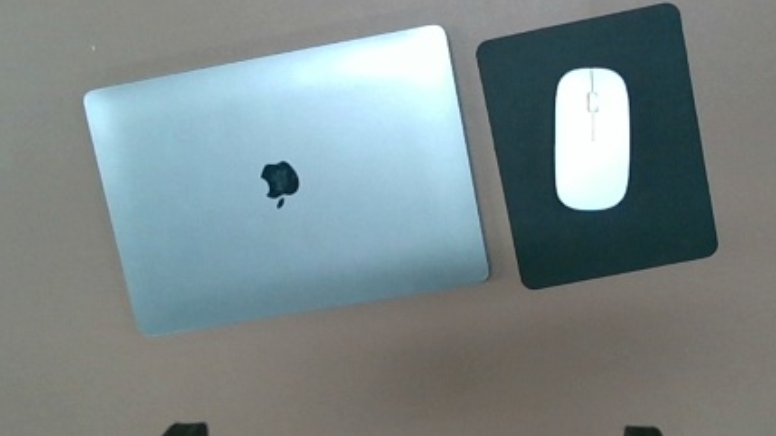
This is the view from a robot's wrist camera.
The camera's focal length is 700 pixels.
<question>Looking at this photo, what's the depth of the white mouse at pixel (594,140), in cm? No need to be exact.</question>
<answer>Maybe 56 cm.</answer>
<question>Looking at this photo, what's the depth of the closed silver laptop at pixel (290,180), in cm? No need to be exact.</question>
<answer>Maybe 57 cm.</answer>
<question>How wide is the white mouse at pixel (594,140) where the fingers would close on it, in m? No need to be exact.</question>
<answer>0.06 m</answer>
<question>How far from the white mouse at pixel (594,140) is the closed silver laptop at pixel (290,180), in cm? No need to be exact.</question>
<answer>Roughly 25 cm in a straight line.</answer>
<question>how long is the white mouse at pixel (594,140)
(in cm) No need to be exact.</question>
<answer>About 11 cm, I think.</answer>
